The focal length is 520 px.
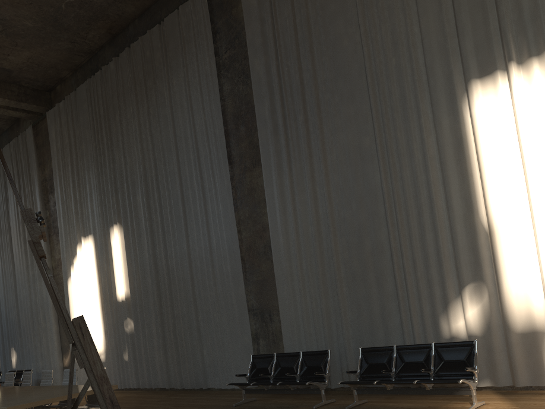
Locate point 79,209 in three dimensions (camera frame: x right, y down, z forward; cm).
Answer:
(-557, 17, 1520)

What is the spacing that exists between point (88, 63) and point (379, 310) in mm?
11468

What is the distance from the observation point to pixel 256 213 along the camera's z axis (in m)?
10.7

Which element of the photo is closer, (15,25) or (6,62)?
(15,25)

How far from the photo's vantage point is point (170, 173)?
12.4 meters

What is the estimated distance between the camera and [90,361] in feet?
3.70

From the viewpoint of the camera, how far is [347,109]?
30.2ft

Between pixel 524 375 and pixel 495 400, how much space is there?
64 cm

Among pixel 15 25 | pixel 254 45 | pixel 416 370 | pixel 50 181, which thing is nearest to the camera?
pixel 416 370

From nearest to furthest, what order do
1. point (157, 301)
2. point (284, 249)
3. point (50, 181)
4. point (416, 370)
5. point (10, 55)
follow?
point (416, 370), point (284, 249), point (157, 301), point (10, 55), point (50, 181)

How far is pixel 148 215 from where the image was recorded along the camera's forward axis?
1290cm

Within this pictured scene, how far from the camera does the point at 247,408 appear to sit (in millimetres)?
8348

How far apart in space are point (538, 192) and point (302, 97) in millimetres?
4495

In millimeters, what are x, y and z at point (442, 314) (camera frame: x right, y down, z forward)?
(2571, 1649, 7723)

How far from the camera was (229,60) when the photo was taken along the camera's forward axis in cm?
1156

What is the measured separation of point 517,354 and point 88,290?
11.6 meters

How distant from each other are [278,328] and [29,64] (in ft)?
35.4

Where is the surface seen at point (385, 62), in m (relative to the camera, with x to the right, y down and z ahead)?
(1.81, -2.25, 8.77)

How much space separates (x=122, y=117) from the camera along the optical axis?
45.6 ft

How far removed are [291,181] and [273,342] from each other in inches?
125

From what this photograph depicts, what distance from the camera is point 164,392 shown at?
12115mm

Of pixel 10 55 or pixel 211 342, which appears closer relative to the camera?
pixel 211 342

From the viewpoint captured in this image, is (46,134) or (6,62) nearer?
(6,62)
